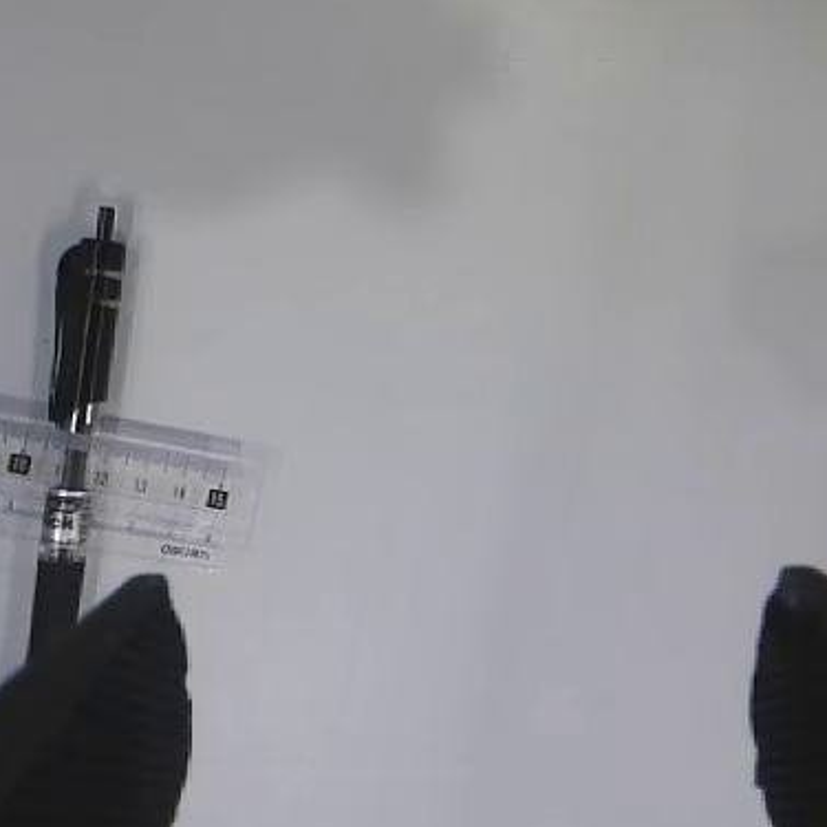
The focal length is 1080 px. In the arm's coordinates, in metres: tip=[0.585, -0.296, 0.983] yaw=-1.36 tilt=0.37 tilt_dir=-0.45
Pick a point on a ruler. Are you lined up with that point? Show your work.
Ruler: pixel (14, 470)
Where the gripper would land: (297, 375)
Error right in the image ≈ -0.074 m
Error up in the image ≈ -0.021 m
Image right, in the arm's axes = (cos(yaw), sin(yaw)) = (cos(-1.36), sin(-1.36)) = (0.209, -0.978)
Image up, in the arm's axes = (-sin(yaw), cos(yaw)) = (0.978, 0.209)
Move = error right × image right + error up × image up = -0.074 × (0.209, -0.978) + (-0.021) × (0.978, 0.209) = (-0.036, 0.068) m
Goal = tip + move = (0.585, -0.296) + (-0.036, 0.068) = (0.549, -0.228) m
Length of the move = √((-0.036)² + 0.068²) = 0.077 m
Lined up (within 0.02 m)? 0.077 ≥ 0.02, so no
